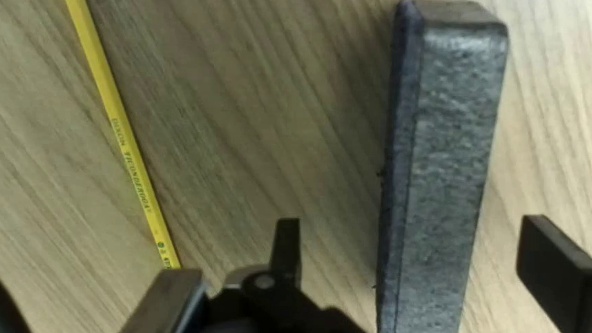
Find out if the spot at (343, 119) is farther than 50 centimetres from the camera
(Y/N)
N
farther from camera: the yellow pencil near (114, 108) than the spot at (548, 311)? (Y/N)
Y
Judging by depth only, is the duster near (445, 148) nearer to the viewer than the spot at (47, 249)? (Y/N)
Y
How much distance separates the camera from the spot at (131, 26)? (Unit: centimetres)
approximately 20.7 centimetres
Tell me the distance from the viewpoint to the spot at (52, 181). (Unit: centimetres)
approximately 24.5 centimetres
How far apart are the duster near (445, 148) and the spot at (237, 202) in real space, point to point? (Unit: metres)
approximately 0.112 metres
